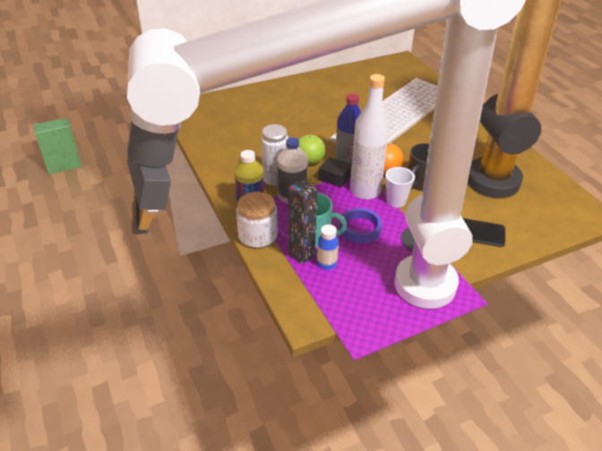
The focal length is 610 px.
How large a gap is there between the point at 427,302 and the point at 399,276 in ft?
0.255

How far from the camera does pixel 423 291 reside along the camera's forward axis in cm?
119.2

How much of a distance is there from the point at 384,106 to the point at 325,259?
66.8 centimetres

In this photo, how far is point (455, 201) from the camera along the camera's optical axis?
3.453ft

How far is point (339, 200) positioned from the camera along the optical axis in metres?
1.449

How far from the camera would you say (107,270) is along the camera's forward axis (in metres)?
2.134

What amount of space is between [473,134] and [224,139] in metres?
0.834

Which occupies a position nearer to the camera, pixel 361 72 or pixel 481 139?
pixel 481 139

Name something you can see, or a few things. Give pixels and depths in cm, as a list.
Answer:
- bottle (290, 167): 136.8 cm

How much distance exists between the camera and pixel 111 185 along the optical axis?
2487 mm

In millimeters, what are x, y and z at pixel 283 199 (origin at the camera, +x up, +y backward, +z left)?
(62, -1438, 41)

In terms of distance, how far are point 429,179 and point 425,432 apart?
0.931 meters

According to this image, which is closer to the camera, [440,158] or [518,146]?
[440,158]

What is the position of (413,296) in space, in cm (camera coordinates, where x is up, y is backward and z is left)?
(-14.0, -119.2, -22.1)

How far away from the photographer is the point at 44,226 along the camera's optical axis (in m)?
2.299

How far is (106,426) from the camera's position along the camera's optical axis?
5.558 feet

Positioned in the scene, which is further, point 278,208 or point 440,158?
point 278,208

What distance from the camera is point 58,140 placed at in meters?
2.458
